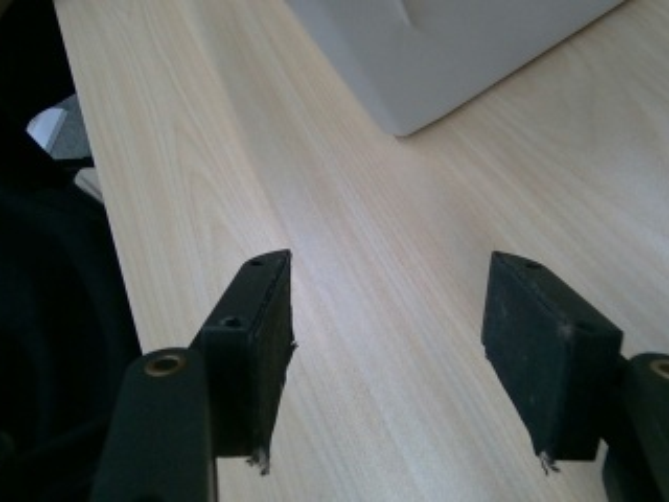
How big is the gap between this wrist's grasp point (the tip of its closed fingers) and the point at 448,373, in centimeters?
8.3

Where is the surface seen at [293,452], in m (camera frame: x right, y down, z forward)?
(-0.017, 0.086, 0.193)

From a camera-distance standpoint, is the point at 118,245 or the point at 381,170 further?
the point at 118,245

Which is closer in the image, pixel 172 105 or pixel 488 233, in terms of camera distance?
pixel 488 233

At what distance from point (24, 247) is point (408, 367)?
0.312 m

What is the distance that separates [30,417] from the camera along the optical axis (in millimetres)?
293

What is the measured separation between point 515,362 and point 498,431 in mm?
90

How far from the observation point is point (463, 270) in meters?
0.185

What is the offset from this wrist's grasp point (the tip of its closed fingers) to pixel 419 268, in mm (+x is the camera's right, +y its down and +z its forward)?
(25, 1, 81)

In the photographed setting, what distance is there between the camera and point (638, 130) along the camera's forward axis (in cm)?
17.1

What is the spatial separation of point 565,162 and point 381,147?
8.2 cm

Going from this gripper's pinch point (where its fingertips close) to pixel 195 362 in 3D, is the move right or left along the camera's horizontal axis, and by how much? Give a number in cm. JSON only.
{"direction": "left", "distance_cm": 3.2}

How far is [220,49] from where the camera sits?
0.974ft

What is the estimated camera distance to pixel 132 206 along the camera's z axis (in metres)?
0.287

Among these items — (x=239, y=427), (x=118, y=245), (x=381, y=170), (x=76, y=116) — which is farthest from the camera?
(x=76, y=116)

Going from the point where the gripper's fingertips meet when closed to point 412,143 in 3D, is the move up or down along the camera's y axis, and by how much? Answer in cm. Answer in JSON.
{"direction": "up", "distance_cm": 5.7}

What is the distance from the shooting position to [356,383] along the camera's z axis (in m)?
0.190

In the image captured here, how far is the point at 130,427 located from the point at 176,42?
0.323 m

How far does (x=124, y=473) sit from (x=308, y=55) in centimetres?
25.0

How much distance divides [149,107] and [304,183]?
0.485 feet

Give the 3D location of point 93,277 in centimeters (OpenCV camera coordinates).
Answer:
(-18.1, 2.0, 34.5)

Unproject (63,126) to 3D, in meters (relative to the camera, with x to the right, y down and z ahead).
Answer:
(-0.943, -0.434, 1.597)

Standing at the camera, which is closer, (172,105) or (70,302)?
(172,105)

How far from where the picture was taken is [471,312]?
179 millimetres

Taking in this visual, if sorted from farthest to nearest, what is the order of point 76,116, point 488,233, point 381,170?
point 76,116, point 381,170, point 488,233

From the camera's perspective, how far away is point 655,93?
0.173 m

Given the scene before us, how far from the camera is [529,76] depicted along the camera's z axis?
0.197m
